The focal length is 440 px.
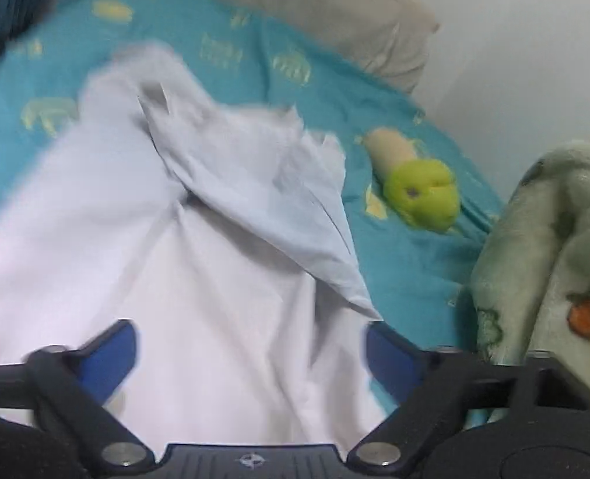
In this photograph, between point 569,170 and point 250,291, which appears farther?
point 569,170

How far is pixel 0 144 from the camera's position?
269 mm

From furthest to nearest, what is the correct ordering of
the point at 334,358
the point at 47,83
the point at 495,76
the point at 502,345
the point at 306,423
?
1. the point at 495,76
2. the point at 502,345
3. the point at 47,83
4. the point at 334,358
5. the point at 306,423

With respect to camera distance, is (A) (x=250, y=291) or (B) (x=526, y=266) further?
(B) (x=526, y=266)

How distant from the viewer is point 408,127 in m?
1.01

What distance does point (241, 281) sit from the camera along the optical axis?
0.30 m

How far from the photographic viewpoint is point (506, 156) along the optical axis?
1.13 meters

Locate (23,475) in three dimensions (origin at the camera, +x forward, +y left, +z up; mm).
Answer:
(47, 38, -35)

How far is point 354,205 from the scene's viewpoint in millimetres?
536

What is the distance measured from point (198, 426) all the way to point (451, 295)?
1.317 ft

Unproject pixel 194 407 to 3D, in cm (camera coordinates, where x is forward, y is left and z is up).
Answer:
(21.4, 5.2, -9.0)

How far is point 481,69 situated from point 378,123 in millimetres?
685

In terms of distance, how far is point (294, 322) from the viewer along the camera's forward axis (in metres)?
0.29

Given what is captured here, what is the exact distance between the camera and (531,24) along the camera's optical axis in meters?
1.10

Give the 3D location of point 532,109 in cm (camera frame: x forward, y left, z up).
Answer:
(106.8, -68.8, 35.9)

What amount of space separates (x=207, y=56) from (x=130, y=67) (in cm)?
29.2

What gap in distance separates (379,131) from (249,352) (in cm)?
51.5

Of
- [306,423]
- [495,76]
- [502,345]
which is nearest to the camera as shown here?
[306,423]

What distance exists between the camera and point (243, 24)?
832mm

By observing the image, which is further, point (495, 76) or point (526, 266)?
point (495, 76)

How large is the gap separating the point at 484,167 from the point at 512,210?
0.79 metres

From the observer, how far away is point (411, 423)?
7.1 centimetres

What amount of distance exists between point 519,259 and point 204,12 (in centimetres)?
72.3
